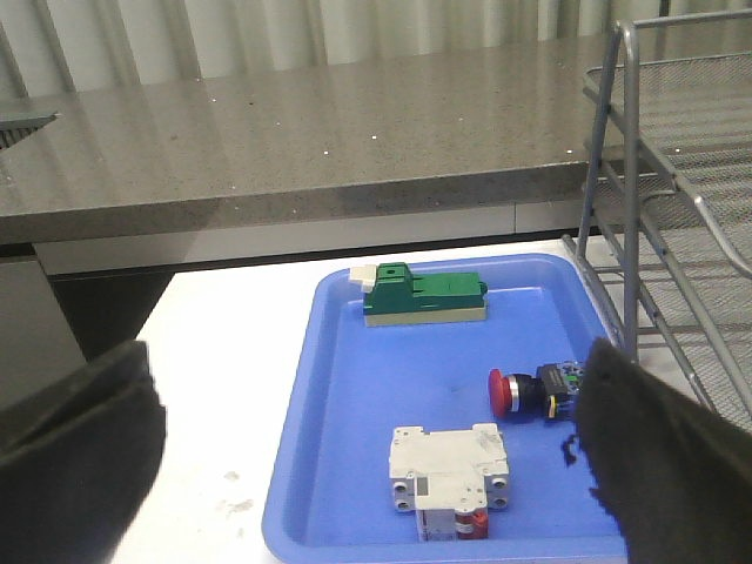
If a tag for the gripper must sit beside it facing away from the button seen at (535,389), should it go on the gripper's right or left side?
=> left
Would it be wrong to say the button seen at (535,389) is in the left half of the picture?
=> yes
